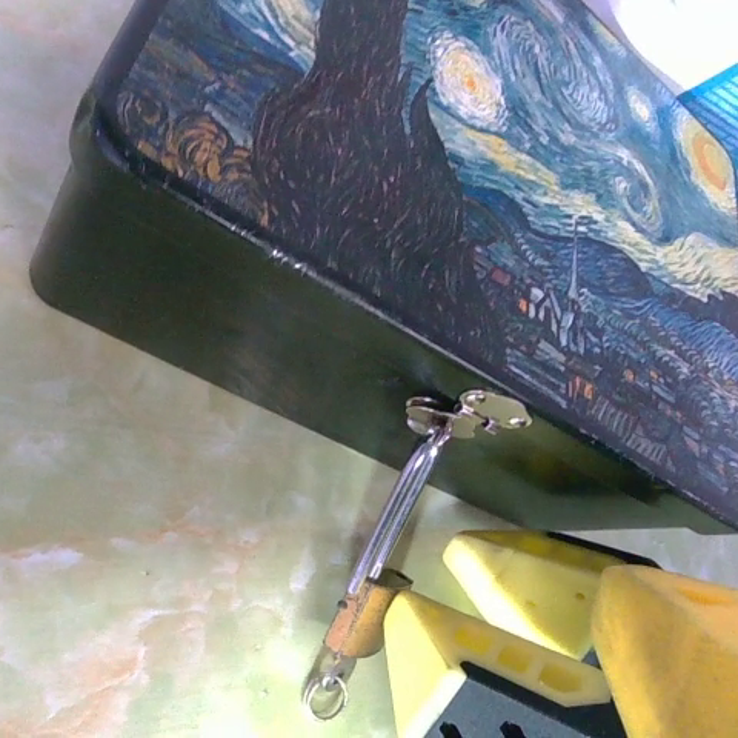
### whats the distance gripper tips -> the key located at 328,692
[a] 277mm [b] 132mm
b

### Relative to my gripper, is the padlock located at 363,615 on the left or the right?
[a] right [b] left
a

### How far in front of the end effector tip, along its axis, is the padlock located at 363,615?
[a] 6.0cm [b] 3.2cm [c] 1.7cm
a

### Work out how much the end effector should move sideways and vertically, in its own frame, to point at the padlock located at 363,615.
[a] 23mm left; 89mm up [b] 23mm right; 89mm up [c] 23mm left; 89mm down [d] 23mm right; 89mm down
d

